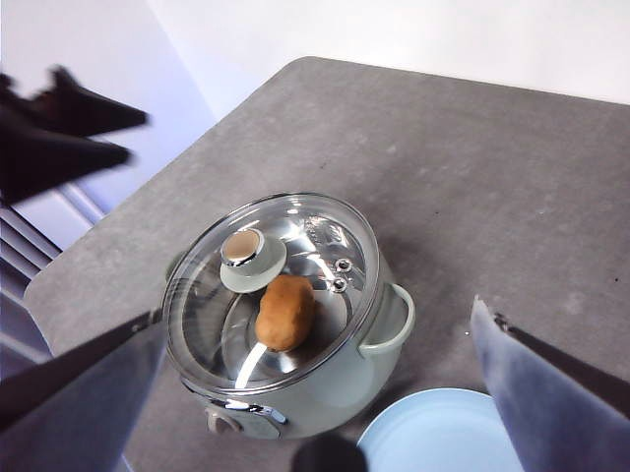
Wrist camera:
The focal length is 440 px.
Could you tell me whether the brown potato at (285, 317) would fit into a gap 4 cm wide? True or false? False
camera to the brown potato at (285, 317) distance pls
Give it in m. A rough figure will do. 0.46
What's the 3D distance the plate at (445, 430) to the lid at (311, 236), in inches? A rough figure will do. 10
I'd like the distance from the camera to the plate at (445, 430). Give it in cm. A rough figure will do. 44
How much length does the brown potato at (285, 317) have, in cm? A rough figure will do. 8
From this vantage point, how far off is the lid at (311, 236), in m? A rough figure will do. 0.53
